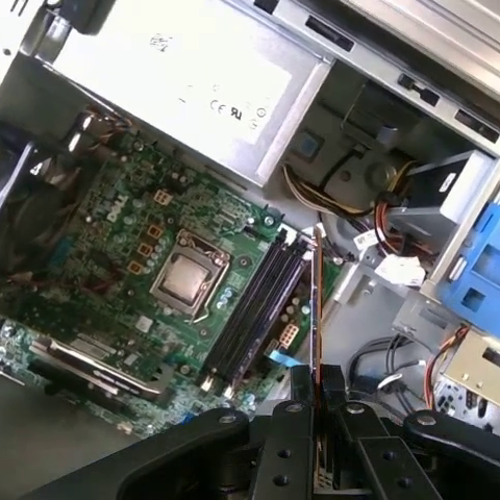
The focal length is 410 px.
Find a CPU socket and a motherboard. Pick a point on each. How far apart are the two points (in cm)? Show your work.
CPU socket: pixel (195, 268), depth: about 36.7 cm
Motherboard: pixel (160, 307), depth: about 37.5 cm
Gap in the image plane: about 4.9 cm
Depth gap = 37.5 - 36.7 = 0.8 cm
Total distance = sqrt(gap in the image plane^2 + depth gap^2) = sqrt(4.9^2 + 0.8^2) = 5.0 cm
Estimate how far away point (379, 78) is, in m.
0.215
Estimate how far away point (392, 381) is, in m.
0.391
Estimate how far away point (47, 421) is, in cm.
34.9
